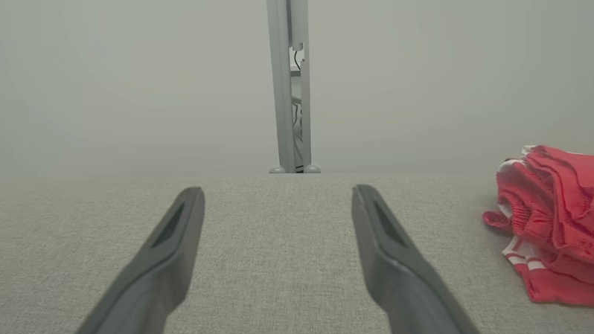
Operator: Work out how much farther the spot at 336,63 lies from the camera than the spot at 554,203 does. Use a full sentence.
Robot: The additional distance from the camera to the spot at 336,63, beyond the spot at 554,203, is 437 millimetres.
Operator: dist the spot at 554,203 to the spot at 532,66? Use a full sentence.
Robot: Going straight from the spot at 554,203 to the spot at 532,66 covers 490 millimetres.
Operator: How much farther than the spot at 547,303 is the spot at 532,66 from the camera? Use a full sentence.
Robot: Subtracting the depth of the spot at 547,303 from that of the spot at 532,66 gives 383 millimetres.
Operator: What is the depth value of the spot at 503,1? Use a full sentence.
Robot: Seen from the camera, the spot at 503,1 lies at a depth of 611 millimetres.
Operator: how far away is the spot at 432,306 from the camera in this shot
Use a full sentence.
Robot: Seen from the camera, the spot at 432,306 lies at a depth of 73 millimetres.
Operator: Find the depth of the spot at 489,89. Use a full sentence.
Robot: As far as I can tell, the spot at 489,89 is 680 millimetres from the camera.
